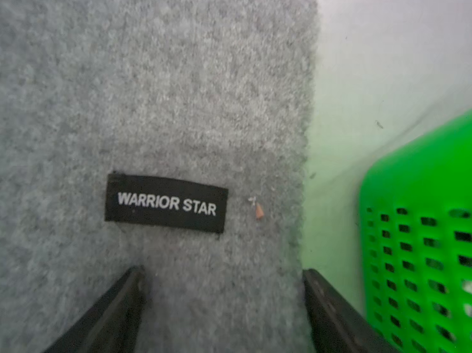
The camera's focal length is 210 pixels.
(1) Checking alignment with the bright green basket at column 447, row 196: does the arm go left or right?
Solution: Right.
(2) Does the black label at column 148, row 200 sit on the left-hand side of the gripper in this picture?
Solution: Yes.
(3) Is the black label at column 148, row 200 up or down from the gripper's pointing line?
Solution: Up.
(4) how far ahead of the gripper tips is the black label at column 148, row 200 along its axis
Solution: 0.7 inches.
